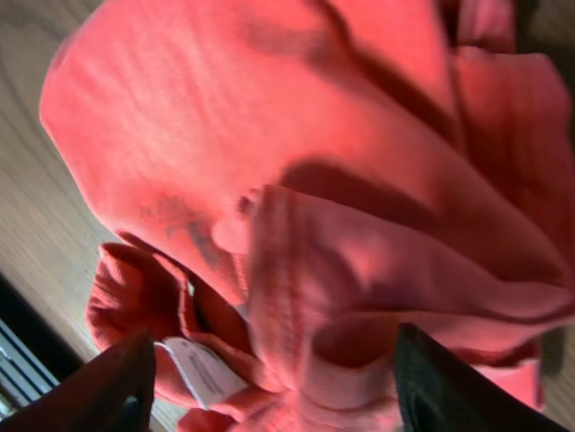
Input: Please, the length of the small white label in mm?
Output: 28 mm
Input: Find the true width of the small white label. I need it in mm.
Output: 15 mm
